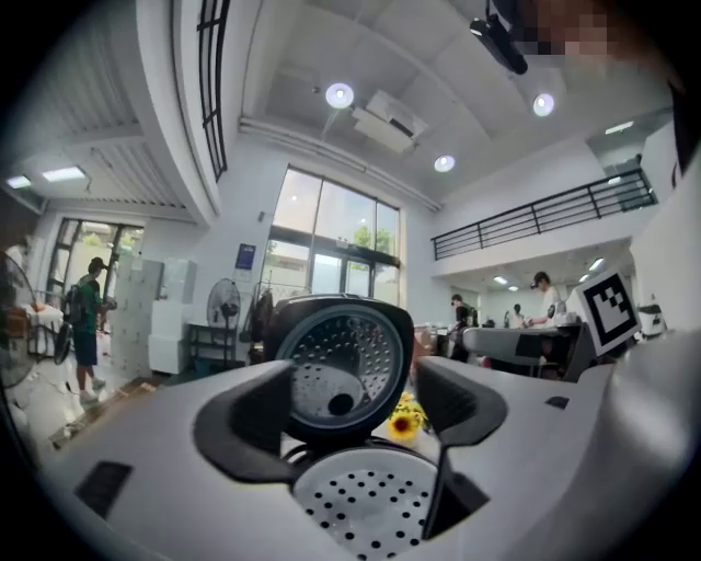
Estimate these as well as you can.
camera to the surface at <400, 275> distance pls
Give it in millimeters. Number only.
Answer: 4697
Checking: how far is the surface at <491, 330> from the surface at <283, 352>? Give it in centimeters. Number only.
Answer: 25.6
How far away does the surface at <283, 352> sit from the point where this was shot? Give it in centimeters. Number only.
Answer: 21.1
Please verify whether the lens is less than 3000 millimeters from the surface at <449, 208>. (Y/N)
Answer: N.
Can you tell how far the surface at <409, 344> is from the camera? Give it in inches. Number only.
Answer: 11.5
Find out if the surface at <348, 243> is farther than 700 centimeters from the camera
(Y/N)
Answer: N.
